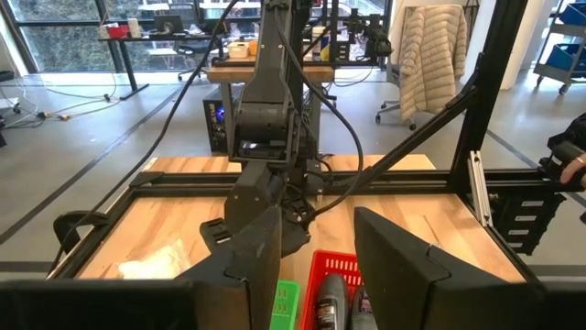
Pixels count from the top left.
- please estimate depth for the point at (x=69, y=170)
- 251.5cm
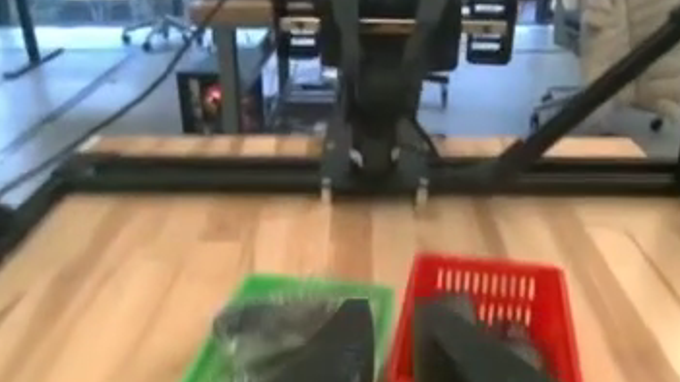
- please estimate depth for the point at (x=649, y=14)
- 274.3cm
